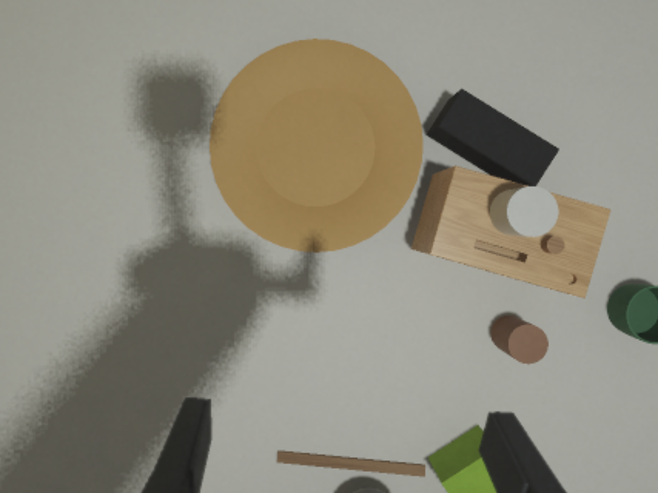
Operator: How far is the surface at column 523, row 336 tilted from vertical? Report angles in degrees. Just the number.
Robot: 89
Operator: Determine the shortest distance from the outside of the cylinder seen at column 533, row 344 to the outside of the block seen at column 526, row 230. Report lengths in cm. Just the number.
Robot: 3.2
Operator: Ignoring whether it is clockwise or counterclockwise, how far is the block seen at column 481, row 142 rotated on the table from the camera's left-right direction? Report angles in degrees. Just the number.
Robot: 32
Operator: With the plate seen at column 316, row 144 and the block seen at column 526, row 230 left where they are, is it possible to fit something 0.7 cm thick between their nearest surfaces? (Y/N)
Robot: Y
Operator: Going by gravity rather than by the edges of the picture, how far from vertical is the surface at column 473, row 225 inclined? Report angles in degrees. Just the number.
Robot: 90
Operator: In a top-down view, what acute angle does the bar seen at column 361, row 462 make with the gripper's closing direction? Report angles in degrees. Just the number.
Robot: 2
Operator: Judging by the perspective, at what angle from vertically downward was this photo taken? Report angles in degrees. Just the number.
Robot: 4
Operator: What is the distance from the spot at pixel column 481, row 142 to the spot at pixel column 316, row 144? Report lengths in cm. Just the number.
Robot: 13.9
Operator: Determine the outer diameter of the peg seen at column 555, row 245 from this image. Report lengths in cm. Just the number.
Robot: 1.3
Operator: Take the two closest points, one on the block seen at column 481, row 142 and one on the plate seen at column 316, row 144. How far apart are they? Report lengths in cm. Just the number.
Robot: 0.6
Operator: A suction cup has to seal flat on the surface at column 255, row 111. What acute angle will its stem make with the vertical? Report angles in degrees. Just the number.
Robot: 21
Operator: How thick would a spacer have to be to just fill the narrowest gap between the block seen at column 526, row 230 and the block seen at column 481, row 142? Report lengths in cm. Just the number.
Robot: 0.6
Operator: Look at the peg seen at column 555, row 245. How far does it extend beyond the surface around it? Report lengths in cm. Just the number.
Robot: 1.0
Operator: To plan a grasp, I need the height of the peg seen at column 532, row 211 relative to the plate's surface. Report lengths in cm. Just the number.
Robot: 3.1
